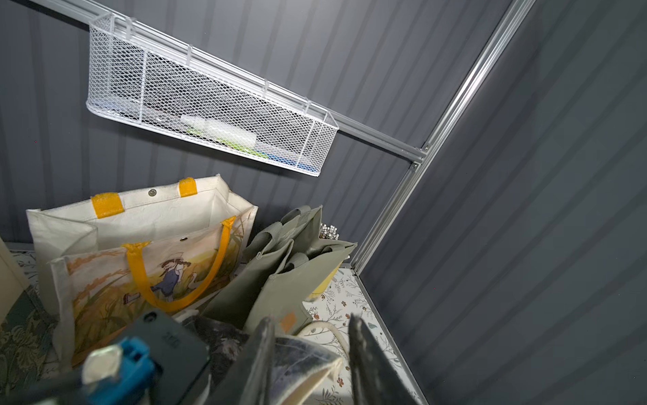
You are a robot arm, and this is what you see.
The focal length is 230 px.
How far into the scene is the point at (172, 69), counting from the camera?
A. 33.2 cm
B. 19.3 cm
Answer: A
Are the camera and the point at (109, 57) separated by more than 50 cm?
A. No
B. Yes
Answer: A
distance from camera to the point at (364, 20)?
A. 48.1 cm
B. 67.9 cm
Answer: A
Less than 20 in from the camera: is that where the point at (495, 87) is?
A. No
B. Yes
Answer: A
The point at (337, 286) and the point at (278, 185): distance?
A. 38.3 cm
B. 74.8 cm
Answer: A
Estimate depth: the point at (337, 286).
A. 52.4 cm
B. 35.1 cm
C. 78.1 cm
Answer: C
